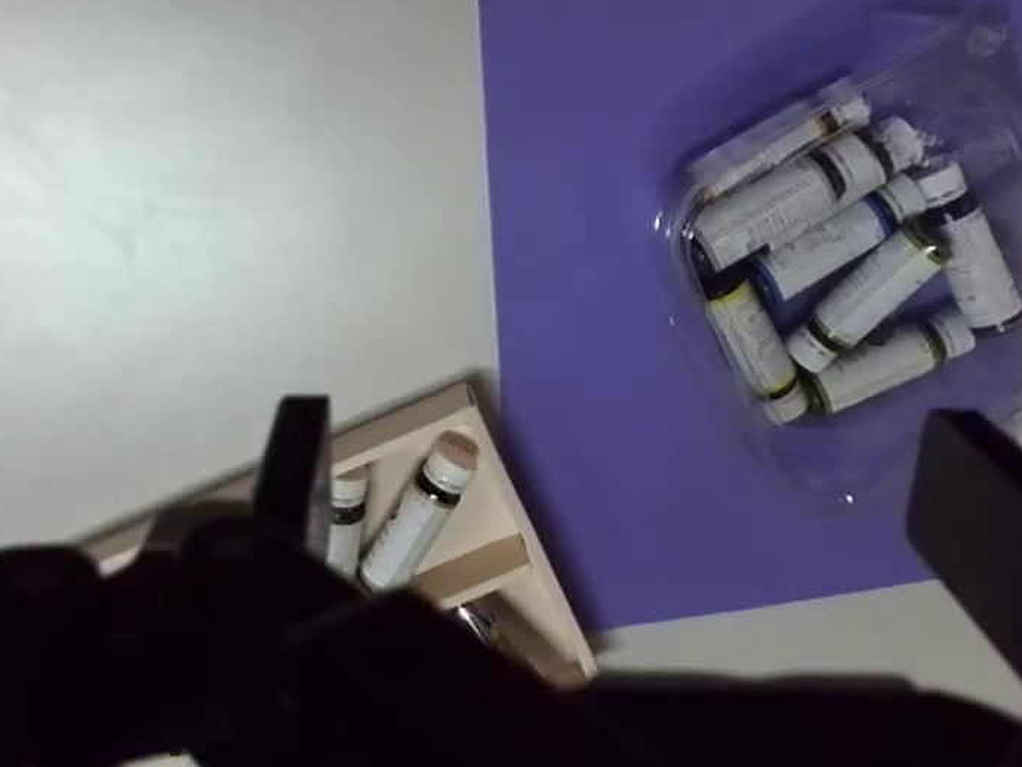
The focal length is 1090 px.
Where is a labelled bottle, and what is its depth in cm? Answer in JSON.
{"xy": [824, 182], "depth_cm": 44.5}
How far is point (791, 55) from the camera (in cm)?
45.6
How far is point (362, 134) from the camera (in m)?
0.447
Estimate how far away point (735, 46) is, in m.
0.451
